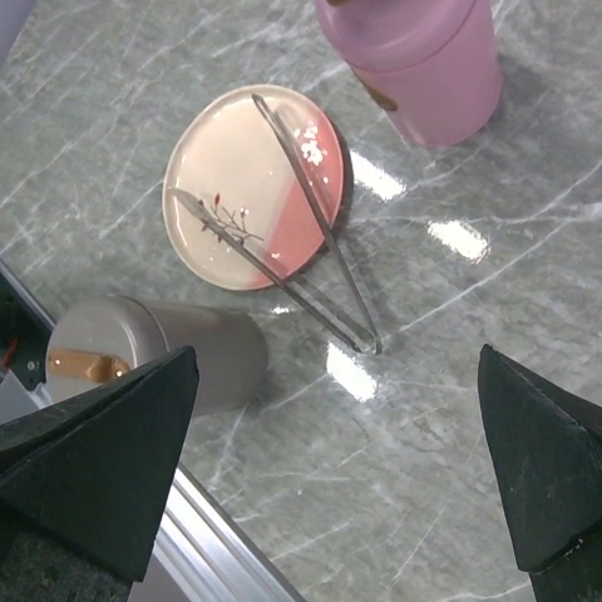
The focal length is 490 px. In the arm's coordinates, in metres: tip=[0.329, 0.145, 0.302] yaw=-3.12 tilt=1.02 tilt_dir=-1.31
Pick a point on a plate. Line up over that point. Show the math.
Plate: at (230, 162)
Going straight down, the gripper lands at: (472, 351)
Error right in the picture ≈ -0.241 m
Error up in the picture ≈ 0.195 m
Picture right, in the arm's axes = (cos(yaw), sin(yaw)) = (cos(-3.12), sin(-3.12)) = (-1.000, -0.022)
Picture up, in the arm's axes = (-sin(yaw), cos(yaw)) = (0.022, -1.000)
Move = error right × picture right + error up × picture up = -0.241 × (-1.000, -0.022) + 0.195 × (0.022, -1.000) = (0.245, -0.190) m
New position = tip + move = (0.329, 0.145) + (0.245, -0.190) = (0.574, -0.045) m
Distance to move = √(0.245² + (-0.190)²) = 0.310 m
Lined up before the move (within 0.02 m)? 0.310 ≥ 0.02, so no
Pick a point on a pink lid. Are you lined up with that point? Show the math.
Pink lid: at (376, 34)
Going straight down, the gripper lands at: (472, 351)
Error right in the picture ≈ -0.029 m
Error up in the picture ≈ 0.193 m
Picture right, in the arm's axes = (cos(yaw), sin(yaw)) = (cos(-3.12), sin(-3.12)) = (-1.000, -0.022)
Picture up, in the arm's axes = (-sin(yaw), cos(yaw)) = (0.022, -1.000)
Move = error right × picture right + error up × picture up = -0.029 × (-1.000, -0.022) + 0.193 × (0.022, -1.000) = (0.033, -0.192) m
New position = tip + move = (0.329, 0.145) + (0.033, -0.192) = (0.362, -0.047) m
Distance to move = √(0.033² + (-0.192)²) = 0.195 m
Lined up (within 0.02 m)? 0.195 ≥ 0.02, so no
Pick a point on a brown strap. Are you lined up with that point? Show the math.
Brown strap: at (98, 369)
Going straight down, the gripper lands at: (472, 351)
Error right in the picture ≈ -0.226 m
Error up in the picture ≈ -0.011 m
Picture right, in the arm's axes = (cos(yaw), sin(yaw)) = (cos(-3.12), sin(-3.12)) = (-1.000, -0.022)
Picture up, in the arm's axes = (-sin(yaw), cos(yaw)) = (0.022, -1.000)
Move = error right × picture right + error up × picture up = -0.226 × (-1.000, -0.022) + (-0.011) × (0.022, -1.000) = (0.226, 0.016) m
New position = tip + move = (0.329, 0.145) + (0.226, 0.016) = (0.555, 0.161) m
Distance to move = √(0.226² + 0.016²) = 0.227 m
Lined up (within 0.02 m)? 0.227 ≥ 0.02, so no
